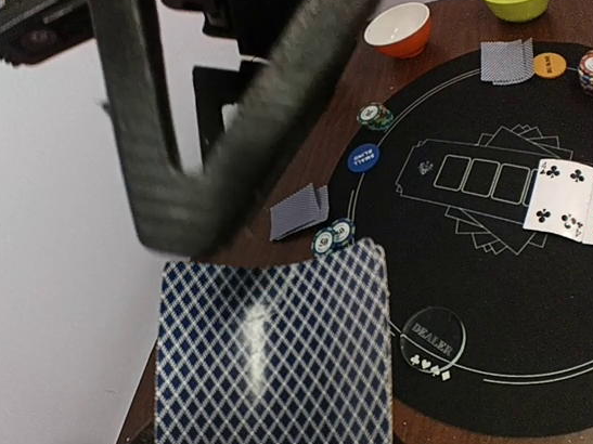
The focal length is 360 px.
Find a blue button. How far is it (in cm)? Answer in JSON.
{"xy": [364, 156], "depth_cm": 46.3}
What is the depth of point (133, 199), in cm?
6.2
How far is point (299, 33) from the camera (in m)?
0.051
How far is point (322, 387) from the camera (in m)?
0.076
